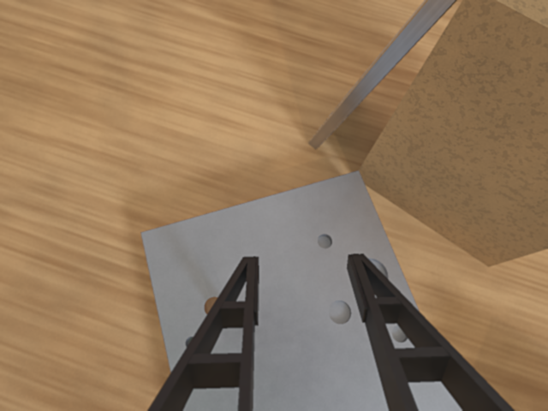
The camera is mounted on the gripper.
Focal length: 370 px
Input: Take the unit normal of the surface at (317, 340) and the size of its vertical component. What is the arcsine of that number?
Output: Approximately 90°.
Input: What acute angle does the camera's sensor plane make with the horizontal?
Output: Approximately 20°.
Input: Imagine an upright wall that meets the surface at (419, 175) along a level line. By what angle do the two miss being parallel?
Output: Approximately 0°.
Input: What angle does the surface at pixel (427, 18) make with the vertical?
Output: Approximately 0°.
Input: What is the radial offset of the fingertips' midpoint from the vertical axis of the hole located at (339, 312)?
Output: Approximately 3 centimeters.
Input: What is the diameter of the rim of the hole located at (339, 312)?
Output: Approximately 1 centimeter.
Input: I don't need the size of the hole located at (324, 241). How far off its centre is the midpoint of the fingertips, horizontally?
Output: Approximately 3 centimeters.
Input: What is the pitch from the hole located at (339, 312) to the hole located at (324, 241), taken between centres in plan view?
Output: Approximately 4 centimeters.
